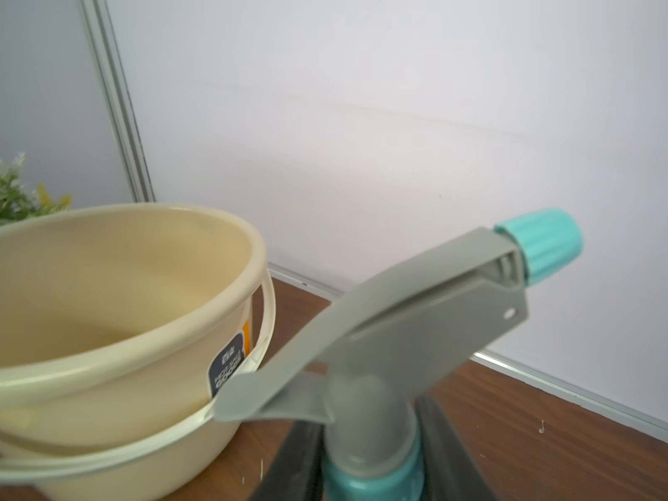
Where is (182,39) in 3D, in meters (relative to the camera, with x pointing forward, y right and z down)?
(0.483, -0.245, -0.322)

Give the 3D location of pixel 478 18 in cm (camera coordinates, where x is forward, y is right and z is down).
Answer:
(28.4, 15.3, -22.9)

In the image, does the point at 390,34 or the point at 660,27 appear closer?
the point at 660,27

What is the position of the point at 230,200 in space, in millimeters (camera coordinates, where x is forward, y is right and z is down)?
(557, -194, -89)

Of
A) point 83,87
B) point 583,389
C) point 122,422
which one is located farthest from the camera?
point 83,87

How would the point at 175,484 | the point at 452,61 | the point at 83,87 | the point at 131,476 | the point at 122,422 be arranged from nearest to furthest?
the point at 122,422 → the point at 131,476 → the point at 175,484 → the point at 452,61 → the point at 83,87

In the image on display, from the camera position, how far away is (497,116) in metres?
0.30

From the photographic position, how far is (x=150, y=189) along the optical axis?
66.9cm

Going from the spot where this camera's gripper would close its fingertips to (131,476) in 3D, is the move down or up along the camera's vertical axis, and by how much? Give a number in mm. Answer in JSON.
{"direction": "down", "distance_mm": 96}

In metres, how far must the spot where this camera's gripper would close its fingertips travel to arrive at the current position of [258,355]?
0.18

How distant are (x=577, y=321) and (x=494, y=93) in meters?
0.28

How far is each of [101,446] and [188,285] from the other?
0.555 ft

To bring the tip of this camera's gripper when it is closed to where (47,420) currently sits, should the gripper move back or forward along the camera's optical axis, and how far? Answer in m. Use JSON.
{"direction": "forward", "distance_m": 0.067}

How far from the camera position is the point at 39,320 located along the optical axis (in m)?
0.27

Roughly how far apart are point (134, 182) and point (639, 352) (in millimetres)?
910

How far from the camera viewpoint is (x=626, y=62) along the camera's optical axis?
23.8 centimetres

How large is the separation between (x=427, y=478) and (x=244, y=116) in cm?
51.1

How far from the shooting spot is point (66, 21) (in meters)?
0.51

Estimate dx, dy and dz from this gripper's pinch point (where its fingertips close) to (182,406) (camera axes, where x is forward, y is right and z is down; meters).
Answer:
(0.108, -0.112, 0.049)

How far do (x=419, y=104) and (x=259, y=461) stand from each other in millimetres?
410

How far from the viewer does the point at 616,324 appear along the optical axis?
12.03 inches

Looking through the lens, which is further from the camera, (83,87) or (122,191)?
(122,191)

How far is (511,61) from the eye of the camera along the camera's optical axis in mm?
282

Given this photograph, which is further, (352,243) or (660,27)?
(352,243)

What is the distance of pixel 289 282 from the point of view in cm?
54.9

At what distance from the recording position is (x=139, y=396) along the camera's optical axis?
17.7 centimetres

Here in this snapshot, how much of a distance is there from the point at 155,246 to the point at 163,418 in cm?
18.0
